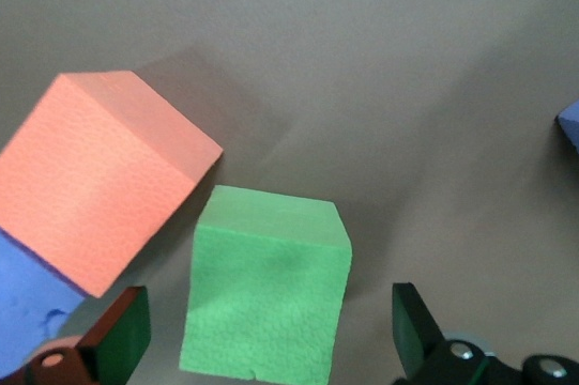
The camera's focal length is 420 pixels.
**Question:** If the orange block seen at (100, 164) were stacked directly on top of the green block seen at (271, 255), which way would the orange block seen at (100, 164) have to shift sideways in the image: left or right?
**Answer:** Right

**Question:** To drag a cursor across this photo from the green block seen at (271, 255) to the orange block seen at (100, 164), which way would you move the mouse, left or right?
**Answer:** Left

